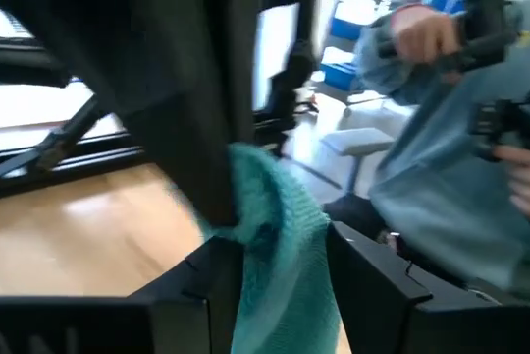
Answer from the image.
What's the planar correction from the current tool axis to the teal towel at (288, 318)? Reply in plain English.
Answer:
Needs 0.1 cm left and 2.2 cm down to point at the teal towel.
